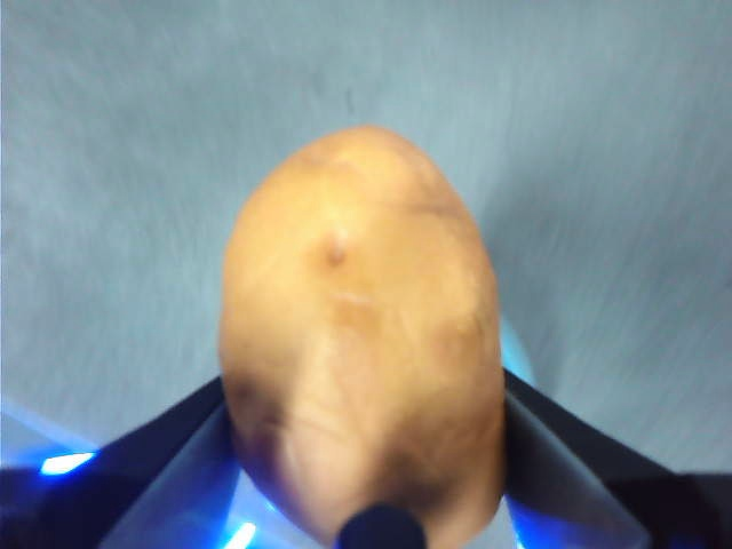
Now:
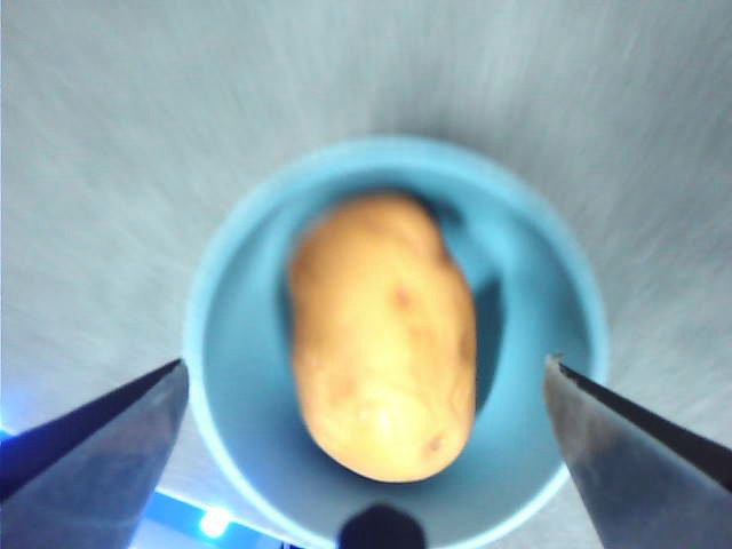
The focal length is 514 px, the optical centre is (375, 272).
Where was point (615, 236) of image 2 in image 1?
[552, 347]
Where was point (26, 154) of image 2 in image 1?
[155, 254]
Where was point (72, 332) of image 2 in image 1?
[161, 381]
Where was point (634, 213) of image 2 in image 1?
[564, 333]
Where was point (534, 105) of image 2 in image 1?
[499, 257]
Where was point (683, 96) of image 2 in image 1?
[595, 261]
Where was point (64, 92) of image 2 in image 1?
[191, 216]
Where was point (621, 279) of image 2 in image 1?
[556, 378]
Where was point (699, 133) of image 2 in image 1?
[606, 285]
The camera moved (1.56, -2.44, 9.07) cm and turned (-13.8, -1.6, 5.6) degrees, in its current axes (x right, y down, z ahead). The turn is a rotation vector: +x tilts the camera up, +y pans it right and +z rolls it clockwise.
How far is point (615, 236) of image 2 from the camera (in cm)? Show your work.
Same point in image 1: (552, 347)
Lens distortion: small
Corrected for the turn = (552, 347) rotated by (13.8, 1.6, -5.6) degrees = (568, 204)
Disparity in x = 568 − 615 = -47 px
Pixels from centre = 568 − 375 = 193 px
Depth = (focal length × move right − pixels from centre × move ahead) ÷ disparity = (514 × 1.56 − 193 × 9.07) ÷ (-47) = (801.84 − 1750.51) ÷ (-47) = -948.67 ÷ (-47) = 20.2 cm
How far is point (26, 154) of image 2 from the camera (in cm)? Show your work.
Same point in image 1: (155, 254)
Lens distortion: small
Corrected for the turn = (155, 254) rotated by (13.8, 1.6, -5.6) degrees = (158, 150)
Disparity in x = 158 − 26 = 132 px
Pixels from centre = 158 − 375 = -217 px
Depth = (focal length × move right − pixels from centre × move ahead) ÷ disparity = (514 × 1.56 − (-217) × 9.07) ÷ 132 = (801.84 − (-1968.19)) ÷ 132 = 2770.03 ÷ 132 = 21.0 cm
